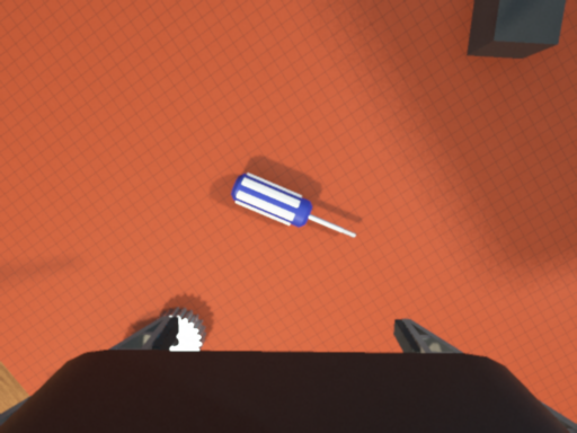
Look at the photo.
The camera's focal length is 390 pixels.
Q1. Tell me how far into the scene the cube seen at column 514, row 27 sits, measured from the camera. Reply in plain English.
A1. The distance from the camera to the cube seen at column 514, row 27 is 22.7 centimetres.

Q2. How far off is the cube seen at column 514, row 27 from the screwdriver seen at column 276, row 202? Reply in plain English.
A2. The real-world distance between the screwdriver seen at column 276, row 202 and the cube seen at column 514, row 27 is approximately 17.7 centimetres.

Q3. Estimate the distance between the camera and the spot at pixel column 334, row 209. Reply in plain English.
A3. The range from the camera to the spot at pixel column 334, row 209 is 28.7 centimetres.

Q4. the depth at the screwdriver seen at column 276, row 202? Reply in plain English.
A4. The z-distance from the camera to the screwdriver seen at column 276, row 202 is 26.6 centimetres.

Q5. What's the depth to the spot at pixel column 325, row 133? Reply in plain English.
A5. As far as I can tell, the spot at pixel column 325, row 133 is 27.8 centimetres from the camera.

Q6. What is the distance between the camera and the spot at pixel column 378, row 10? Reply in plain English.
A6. The camera depth at the spot at pixel column 378, row 10 is 26.2 centimetres.

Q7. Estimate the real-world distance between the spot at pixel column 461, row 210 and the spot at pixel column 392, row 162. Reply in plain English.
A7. Taking depth into account, the spot at pixel column 461, row 210 and the spot at pixel column 392, row 162 are 6.2 centimetres apart.

